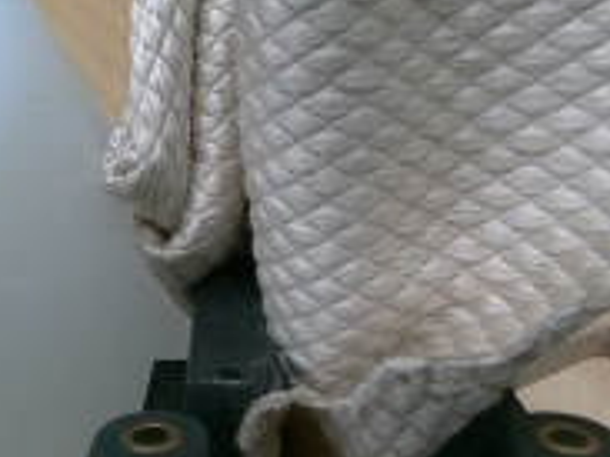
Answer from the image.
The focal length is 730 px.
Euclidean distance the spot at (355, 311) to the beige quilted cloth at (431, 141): 0.017 m
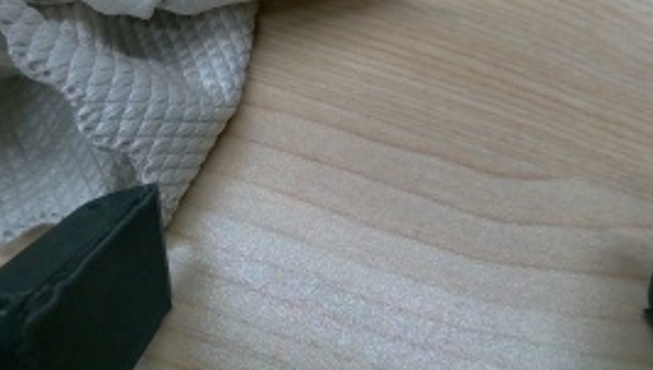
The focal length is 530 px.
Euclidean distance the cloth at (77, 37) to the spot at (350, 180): 0.056 m
